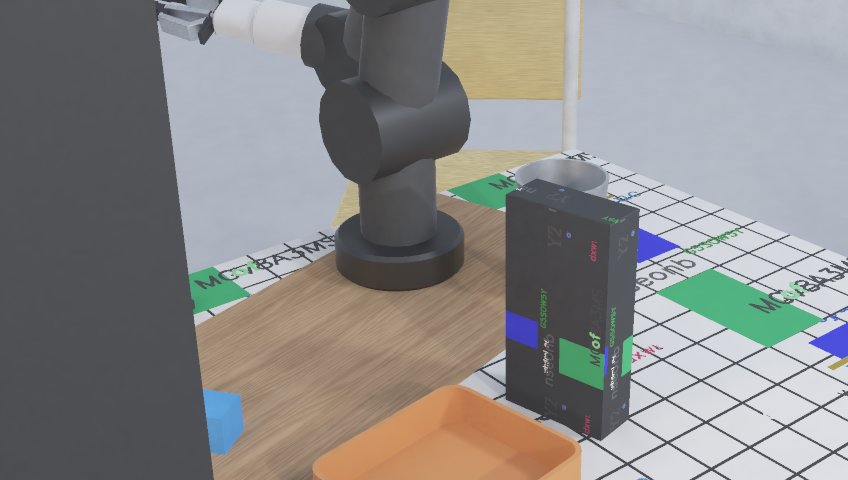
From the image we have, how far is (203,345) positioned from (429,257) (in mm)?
216

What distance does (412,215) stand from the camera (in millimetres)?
1112

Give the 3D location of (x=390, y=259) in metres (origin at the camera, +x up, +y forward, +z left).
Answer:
(-0.018, 1.102, 0.030)

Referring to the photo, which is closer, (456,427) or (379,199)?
(456,427)

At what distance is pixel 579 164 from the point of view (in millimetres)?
1090

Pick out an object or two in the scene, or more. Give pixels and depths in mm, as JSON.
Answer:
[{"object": "box", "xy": [570, 305], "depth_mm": 873}]

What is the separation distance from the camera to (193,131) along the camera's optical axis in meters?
3.87

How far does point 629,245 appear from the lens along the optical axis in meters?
0.85

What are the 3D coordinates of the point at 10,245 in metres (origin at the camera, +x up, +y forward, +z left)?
(-0.002, 0.549, 0.185)

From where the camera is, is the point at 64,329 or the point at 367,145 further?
the point at 367,145

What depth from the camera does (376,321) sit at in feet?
3.50

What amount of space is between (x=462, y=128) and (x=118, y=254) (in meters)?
0.56

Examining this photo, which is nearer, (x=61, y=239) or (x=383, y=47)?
(x=61, y=239)

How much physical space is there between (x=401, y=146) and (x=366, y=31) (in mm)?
102

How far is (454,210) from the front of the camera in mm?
1276

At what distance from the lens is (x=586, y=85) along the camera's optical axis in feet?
13.68

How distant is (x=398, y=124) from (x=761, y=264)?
0.37 m

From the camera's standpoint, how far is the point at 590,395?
2.920ft
